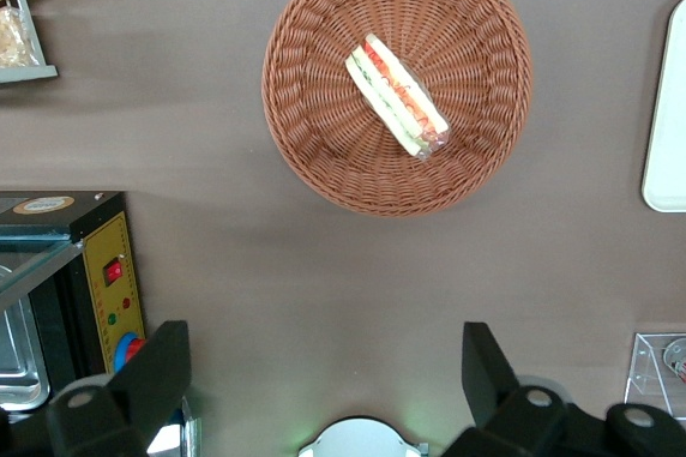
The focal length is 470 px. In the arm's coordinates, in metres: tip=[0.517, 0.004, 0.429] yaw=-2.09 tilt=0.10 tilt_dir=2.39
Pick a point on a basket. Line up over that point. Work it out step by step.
Basket: pixel (437, 11)
Going straight down, the gripper lands at: (359, 135)
Offset right in the image ≈ 0.090 m
Offset up in the image ≈ 0.141 m
Image right, in the arm's axes = (cos(yaw), sin(yaw)) = (cos(-2.09), sin(-2.09)) = (-0.496, -0.868)
Image up, in the arm's axes = (-sin(yaw), cos(yaw)) = (0.868, -0.496)
Move = offset right · image right + offset up · image up = 0.090 · (-0.496, -0.868) + 0.141 · (0.868, -0.496) = (0.078, -0.148) m
Target = tip + move = (0.517, 0.004) + (0.078, -0.148) = (0.595, -0.144) m
Distance to move = √(0.078² + (-0.148)²) = 0.167 m
Already lined up (within 0.02 m)? 0.167 ≥ 0.02, so no
